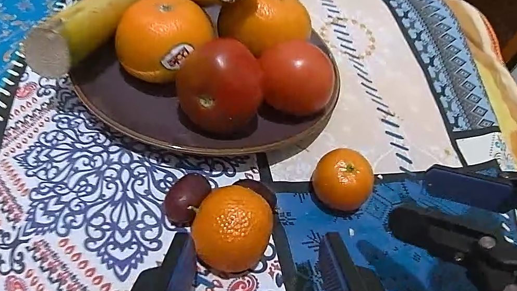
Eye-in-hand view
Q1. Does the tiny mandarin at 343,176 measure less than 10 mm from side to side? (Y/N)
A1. N

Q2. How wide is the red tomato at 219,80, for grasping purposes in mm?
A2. Just about 47 mm.

